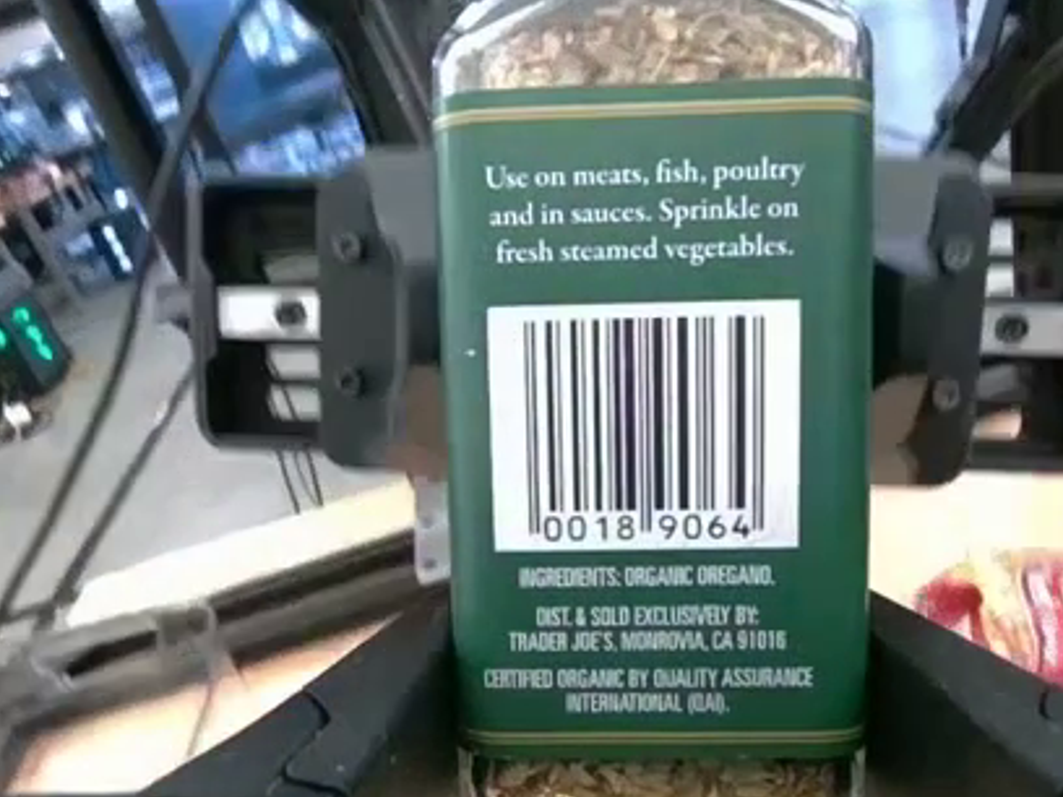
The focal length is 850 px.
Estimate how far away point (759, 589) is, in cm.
8.2
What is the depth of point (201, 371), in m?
0.17
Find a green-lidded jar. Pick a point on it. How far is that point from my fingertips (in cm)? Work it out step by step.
Where the fingertips would meet: at (637, 609), depth: about 11.0 cm
Green-lidded jar: at (652, 110), depth: about 7.7 cm
Ahead = object depth - fingertip depth = 7.7 - 11.0 = -3.3 cm
Right of the fingertips: about -0.2 cm
Down from the fingertips: about -5.1 cm
Total distance = sqrt(ahead^2 + right^2 + down^2) = sqrt((-3.3)^2 + (-0.2)^2 + (-5.1)^2) = 6.1 cm
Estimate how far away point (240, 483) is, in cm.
281.5
